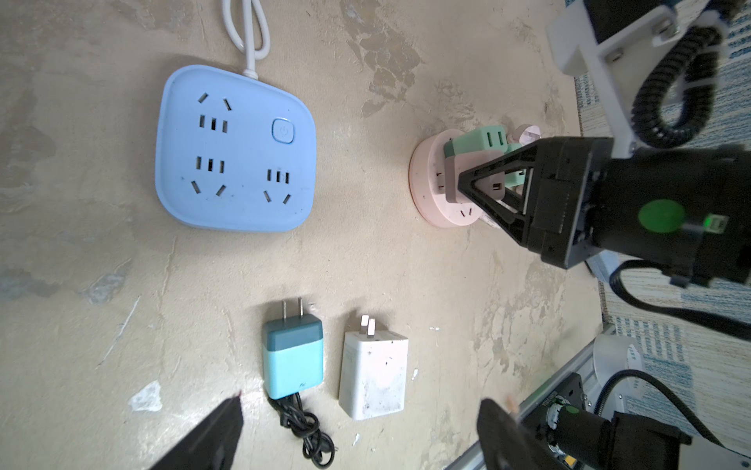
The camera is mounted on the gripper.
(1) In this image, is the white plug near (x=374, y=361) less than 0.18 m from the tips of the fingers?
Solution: Yes
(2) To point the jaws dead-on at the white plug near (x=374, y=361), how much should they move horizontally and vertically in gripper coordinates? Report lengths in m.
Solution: right 0.009 / down 0.100
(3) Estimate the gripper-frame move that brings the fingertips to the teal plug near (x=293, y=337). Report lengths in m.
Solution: left 0.049 / down 0.061 / forward 0.072
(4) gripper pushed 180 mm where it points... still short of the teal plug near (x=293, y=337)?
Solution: No
